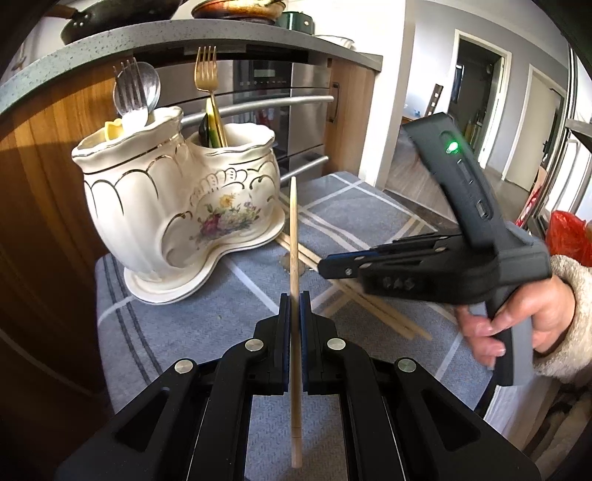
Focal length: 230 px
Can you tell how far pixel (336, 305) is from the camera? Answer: That's 201 mm.
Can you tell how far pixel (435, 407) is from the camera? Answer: That's 48 mm.
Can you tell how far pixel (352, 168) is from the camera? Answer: That's 1113 mm.
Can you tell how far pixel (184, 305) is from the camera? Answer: That's 189 mm.
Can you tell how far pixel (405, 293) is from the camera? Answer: That's 112 mm.
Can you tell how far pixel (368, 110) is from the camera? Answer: That's 955 mm.
